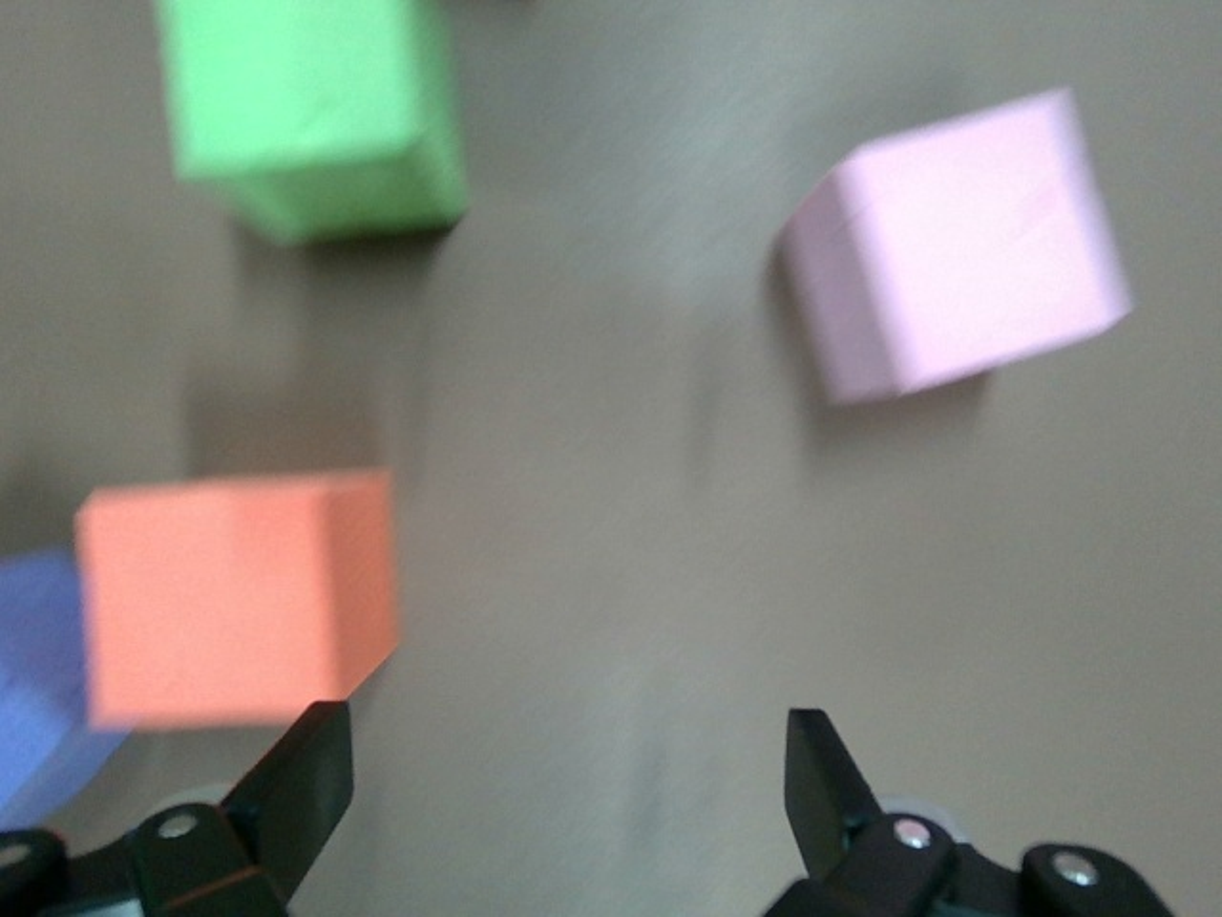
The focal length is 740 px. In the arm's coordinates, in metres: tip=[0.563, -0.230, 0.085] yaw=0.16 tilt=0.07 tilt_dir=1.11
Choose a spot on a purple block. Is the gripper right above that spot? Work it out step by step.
Purple block: pixel (52, 753)
Where the gripper would land: (576, 640)
Offset right in the picture ≈ -0.139 m
Offset up in the picture ≈ -0.011 m
Picture right, in the arm's axes = (cos(yaw), sin(yaw)) = (cos(0.16), sin(0.16)) = (0.987, 0.159)
Picture up, in the arm's axes = (-sin(yaw), cos(yaw)) = (-0.159, 0.987)
Move = offset right * picture right + offset up * picture up = -0.139 * (0.987, 0.159) + (-0.011) * (-0.159, 0.987) = (-0.135, -0.033) m
Goal = tip + move = (0.563, -0.230) + (-0.135, -0.033) = (0.428, -0.263) m
Distance to move = sqrt((-0.135)^2 + (-0.033)^2) = 0.139 m
Lined up (within 0.02 m)? 0.139 >= 0.02, so no
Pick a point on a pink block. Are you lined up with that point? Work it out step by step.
Pink block: pixel (951, 253)
Where the gripper would land: (576, 640)
Offset right in the picture ≈ 0.103 m
Offset up in the picture ≈ 0.115 m
Picture right, in the arm's axes = (cos(yaw), sin(yaw)) = (cos(0.16), sin(0.16)) = (0.987, 0.159)
Picture up, in the arm's axes = (-sin(yaw), cos(yaw)) = (-0.159, 0.987)
Move = offset right * picture right + offset up * picture up = 0.103 * (0.987, 0.159) + 0.115 * (-0.159, 0.987) = (0.083, 0.130) m
Goal = tip + move = (0.563, -0.230) + (0.083, 0.130) = (0.646, -0.100) m
Distance to move = sqrt(0.083^2 + 0.130^2) = 0.154 m
Lined up (within 0.02 m)? 0.154 >= 0.02, so no
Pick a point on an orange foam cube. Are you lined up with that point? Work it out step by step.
Orange foam cube: pixel (239, 597)
Where the gripper would land: (576, 640)
Offset right in the picture ≈ -0.086 m
Offset up in the picture ≈ 0.029 m
Picture right, in the arm's axes = (cos(yaw), sin(yaw)) = (cos(0.16), sin(0.16)) = (0.987, 0.159)
Picture up, in the arm's axes = (-sin(yaw), cos(yaw)) = (-0.159, 0.987)
Move = offset right * picture right + offset up * picture up = -0.086 * (0.987, 0.159) + 0.029 * (-0.159, 0.987) = (-0.089, 0.015) m
Goal = tip + move = (0.563, -0.230) + (-0.089, 0.015) = (0.474, -0.215) m
Distance to move = sqrt((-0.089)^2 + 0.015^2) = 0.090 m
Lined up (within 0.02 m)? 0.090 >= 0.02, so no
